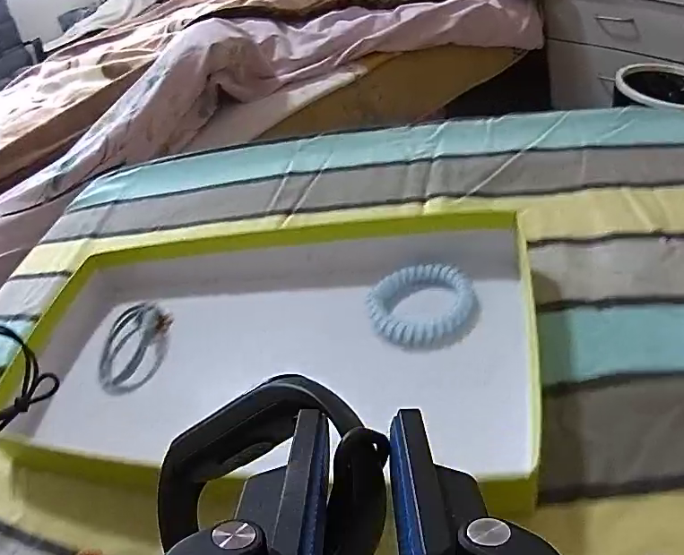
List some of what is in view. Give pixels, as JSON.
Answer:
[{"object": "black curved band", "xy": [260, 457]}]

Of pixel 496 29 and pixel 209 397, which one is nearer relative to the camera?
pixel 209 397

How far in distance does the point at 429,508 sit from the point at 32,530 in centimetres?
24.5

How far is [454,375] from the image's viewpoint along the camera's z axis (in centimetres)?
24.4

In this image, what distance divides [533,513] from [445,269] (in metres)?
0.139

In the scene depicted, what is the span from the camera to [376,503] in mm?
113

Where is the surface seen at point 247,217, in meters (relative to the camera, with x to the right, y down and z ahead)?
(-0.069, -0.044, 0.398)

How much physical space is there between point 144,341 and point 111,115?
59.8 cm

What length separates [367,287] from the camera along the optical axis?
0.994 feet

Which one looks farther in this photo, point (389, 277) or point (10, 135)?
point (10, 135)

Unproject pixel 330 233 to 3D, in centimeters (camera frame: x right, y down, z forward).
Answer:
(-0.7, -2.5, 30.7)

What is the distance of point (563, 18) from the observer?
113.5 centimetres

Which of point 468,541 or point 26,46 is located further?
point 26,46

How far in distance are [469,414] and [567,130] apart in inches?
10.04

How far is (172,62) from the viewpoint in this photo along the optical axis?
2.574 feet

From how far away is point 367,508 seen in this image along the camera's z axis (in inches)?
4.41

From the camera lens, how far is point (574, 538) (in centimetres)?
17.3

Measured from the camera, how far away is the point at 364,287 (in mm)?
303
